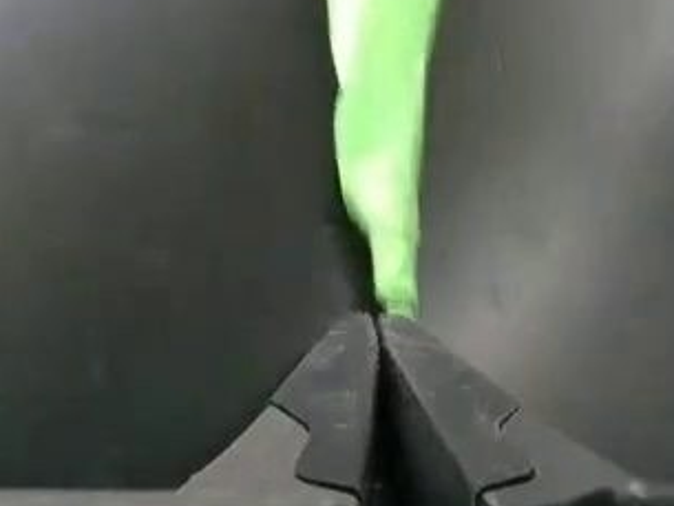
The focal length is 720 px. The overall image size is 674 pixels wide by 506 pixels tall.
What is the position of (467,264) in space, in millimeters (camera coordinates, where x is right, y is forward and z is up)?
(22, 123, -2)

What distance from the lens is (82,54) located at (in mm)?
127

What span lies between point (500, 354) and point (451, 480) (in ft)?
0.176

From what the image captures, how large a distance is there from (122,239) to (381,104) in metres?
0.048

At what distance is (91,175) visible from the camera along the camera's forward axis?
12.0 cm

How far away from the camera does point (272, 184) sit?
0.123 metres

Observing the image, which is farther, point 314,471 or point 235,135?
point 235,135

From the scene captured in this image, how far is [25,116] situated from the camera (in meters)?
0.123

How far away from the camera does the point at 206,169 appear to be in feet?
0.403

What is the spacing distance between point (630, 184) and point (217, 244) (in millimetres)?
75

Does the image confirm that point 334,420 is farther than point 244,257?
No

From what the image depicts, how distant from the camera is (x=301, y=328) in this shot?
11.7cm

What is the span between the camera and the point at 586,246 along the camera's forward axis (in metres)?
0.126

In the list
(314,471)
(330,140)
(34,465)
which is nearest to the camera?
(314,471)

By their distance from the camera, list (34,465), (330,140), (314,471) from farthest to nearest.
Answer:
(330,140) > (34,465) > (314,471)

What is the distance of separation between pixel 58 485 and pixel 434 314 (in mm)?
64

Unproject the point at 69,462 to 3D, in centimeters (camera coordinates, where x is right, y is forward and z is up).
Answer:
(-4.0, 10.7, -3.1)

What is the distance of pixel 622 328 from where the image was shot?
122 mm

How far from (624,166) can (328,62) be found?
5.7 cm

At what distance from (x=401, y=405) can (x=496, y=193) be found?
0.177 ft

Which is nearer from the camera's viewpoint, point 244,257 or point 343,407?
point 343,407

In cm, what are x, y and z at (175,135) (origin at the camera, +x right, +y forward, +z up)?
(-2.8, 12.4, 2.1)

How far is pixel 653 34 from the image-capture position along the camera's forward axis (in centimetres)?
14.1
